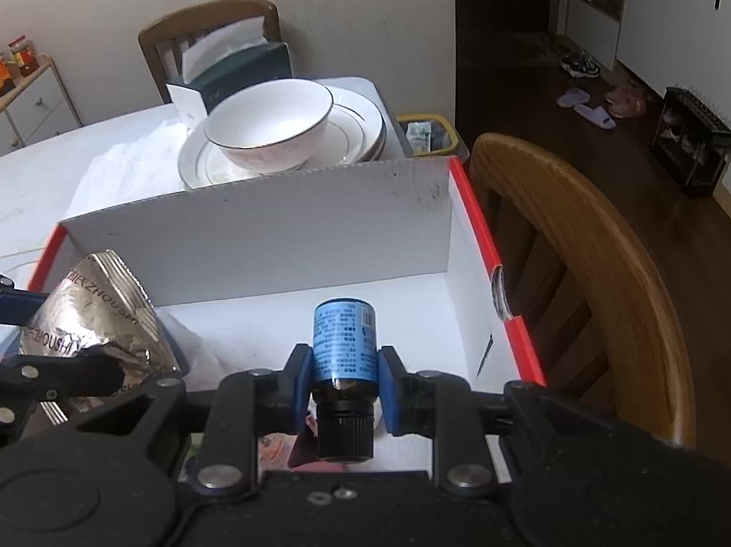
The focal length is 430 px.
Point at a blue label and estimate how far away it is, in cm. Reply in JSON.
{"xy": [344, 343], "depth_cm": 14.0}
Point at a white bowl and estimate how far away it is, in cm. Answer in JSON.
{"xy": [268, 128], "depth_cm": 38.9}
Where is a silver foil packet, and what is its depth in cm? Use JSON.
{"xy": [100, 304], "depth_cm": 16.9}
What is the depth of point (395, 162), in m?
0.25
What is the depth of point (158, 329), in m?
0.18
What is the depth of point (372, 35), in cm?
114.7
